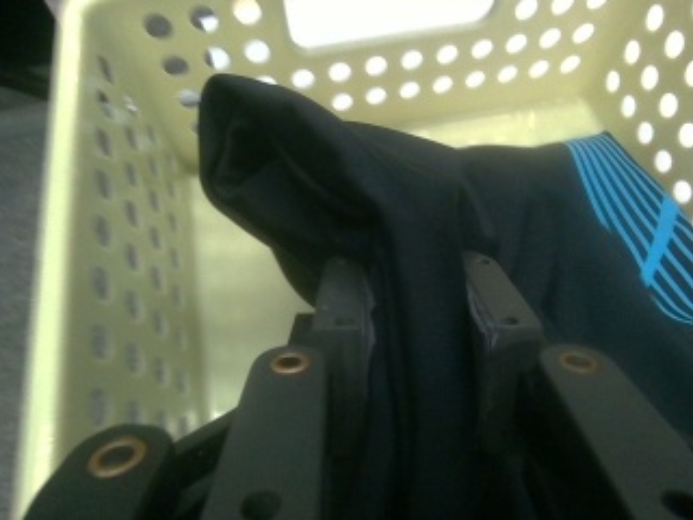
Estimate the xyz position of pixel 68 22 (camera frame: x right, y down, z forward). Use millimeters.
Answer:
(-81, -69, 138)

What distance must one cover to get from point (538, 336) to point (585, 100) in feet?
0.596

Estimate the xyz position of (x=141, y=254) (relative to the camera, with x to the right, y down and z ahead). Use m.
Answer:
(-0.061, -0.002, 0.143)

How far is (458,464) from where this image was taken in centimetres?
7.7

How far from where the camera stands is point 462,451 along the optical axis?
78mm

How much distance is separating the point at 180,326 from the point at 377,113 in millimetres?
121

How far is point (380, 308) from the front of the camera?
92 millimetres

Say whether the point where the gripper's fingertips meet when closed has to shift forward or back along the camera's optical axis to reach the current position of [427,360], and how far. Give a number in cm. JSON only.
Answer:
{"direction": "back", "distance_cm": 2.9}

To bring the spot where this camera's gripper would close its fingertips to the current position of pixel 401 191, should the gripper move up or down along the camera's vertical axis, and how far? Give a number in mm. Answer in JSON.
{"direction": "up", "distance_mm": 21}

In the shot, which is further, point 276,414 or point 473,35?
point 473,35

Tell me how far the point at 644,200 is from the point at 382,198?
13.2 cm

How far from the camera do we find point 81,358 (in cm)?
10.0

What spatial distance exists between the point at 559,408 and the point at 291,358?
1.55 inches

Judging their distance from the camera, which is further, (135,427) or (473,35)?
(473,35)

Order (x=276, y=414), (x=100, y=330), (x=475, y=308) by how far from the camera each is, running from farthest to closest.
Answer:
(x=100, y=330) → (x=475, y=308) → (x=276, y=414)

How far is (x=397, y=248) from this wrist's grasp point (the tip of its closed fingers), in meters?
0.021

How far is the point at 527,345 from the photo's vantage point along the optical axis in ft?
0.249

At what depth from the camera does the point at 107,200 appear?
0.128 m

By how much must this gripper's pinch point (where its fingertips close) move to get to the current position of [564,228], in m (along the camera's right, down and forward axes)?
(0.063, -0.017, 0.050)

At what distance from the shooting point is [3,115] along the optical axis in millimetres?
1053

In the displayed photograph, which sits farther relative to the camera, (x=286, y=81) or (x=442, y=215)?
(x=286, y=81)

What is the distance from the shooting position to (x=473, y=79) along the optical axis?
0.201 meters

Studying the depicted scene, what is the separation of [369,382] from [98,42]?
0.134 m

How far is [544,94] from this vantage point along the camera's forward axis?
21.4 cm

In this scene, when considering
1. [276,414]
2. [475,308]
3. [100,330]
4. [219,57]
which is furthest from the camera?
[219,57]

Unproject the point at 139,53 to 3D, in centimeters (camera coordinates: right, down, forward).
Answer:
(-7.0, -7.0, 16.0)
